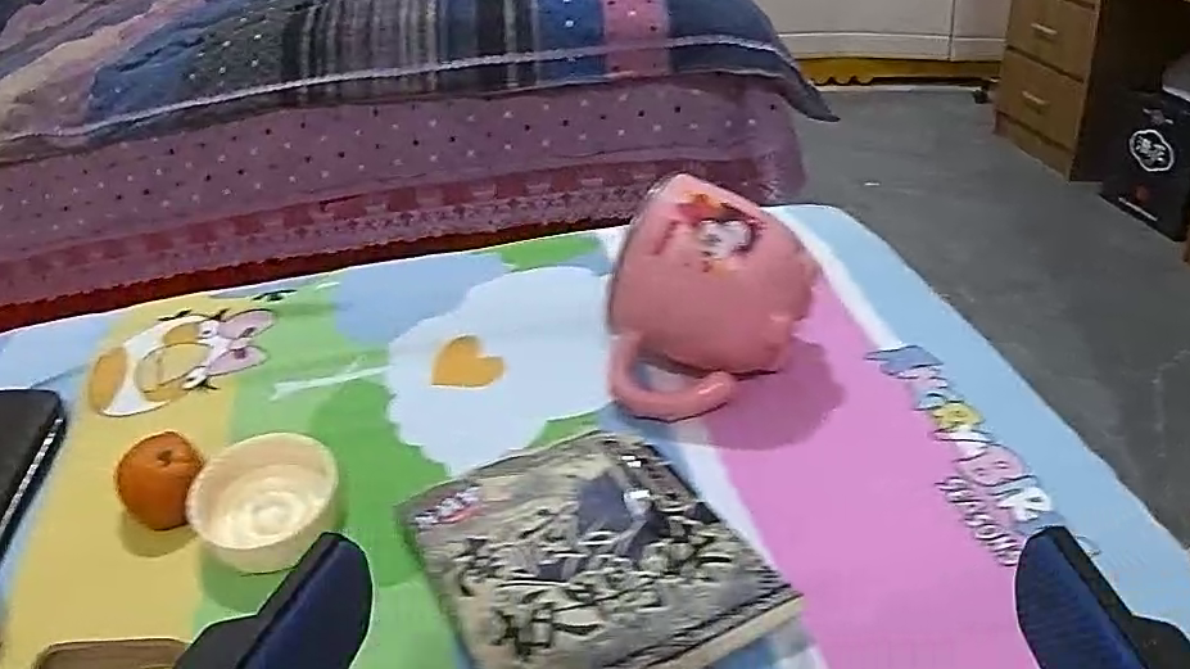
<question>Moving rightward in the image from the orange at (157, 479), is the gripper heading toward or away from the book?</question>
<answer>Toward.</answer>
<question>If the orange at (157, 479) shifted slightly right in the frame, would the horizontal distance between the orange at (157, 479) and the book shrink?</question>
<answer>Yes.</answer>
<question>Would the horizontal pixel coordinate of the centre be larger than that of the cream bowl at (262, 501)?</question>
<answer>Yes.</answer>
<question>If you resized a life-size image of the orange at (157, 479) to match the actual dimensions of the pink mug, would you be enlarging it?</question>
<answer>Yes.</answer>
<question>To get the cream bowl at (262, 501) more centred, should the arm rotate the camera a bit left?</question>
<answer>Yes.</answer>
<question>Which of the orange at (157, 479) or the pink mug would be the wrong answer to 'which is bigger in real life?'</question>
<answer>The orange.</answer>
